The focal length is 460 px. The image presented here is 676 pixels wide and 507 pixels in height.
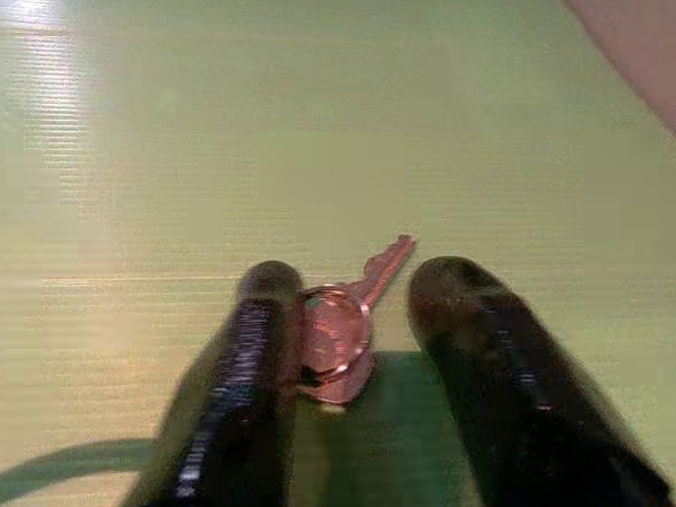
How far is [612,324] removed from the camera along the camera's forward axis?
12.1 centimetres

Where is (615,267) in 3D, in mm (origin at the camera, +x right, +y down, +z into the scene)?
(81, 4, 134)

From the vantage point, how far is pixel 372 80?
0.595ft

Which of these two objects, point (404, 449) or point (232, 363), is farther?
point (404, 449)

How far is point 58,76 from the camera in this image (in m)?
0.163

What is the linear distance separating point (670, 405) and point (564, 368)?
0.067 meters

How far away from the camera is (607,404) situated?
0.202ft

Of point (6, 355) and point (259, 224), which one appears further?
point (259, 224)

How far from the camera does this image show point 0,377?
9.7cm

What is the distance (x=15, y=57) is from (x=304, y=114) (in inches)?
4.32

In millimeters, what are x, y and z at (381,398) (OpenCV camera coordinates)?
(10, 32, 101)

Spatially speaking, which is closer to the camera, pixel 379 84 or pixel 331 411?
pixel 331 411

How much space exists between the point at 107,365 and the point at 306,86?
0.121 meters

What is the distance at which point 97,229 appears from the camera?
124 mm

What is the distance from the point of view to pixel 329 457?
0.092 m

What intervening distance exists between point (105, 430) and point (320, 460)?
0.147ft

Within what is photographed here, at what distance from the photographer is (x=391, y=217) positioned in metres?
0.135
